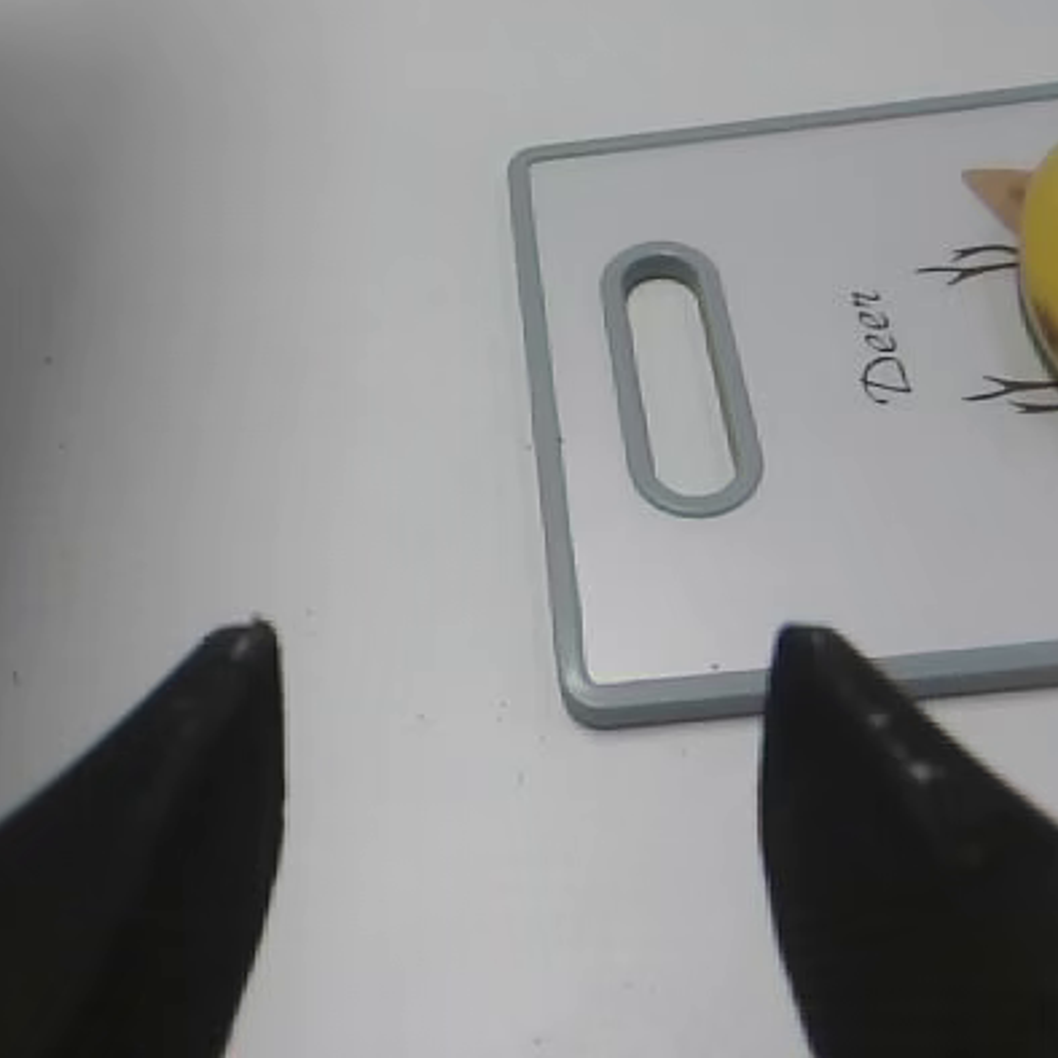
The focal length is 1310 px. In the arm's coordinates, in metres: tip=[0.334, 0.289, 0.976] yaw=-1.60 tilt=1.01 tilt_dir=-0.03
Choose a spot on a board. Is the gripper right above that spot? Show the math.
Board: pixel (584, 573)
Where the gripper would land: below the image
Error right in the image ≈ 0.024 m
Error up in the image ≈ 0.135 m
Image right, in the arm's axes = (cos(yaw), sin(yaw)) = (cos(-1.60), sin(-1.60)) = (-0.029, -1.000)
Image up, in the arm's axes = (-sin(yaw), cos(yaw)) = (1.000, -0.029)
Move = error right × image right + error up × image up = 0.024 × (-0.029, -1.000) + 0.135 × (1.000, -0.029) = (0.134, -0.028) m
Target = tip + move = (0.334, 0.289) + (0.134, -0.028) = (0.468, 0.261) m
Distance to move = √(0.134² + (-0.028)²) = 0.137 m
Lined up (within 0.02 m)? 0.137 ≥ 0.02, so no
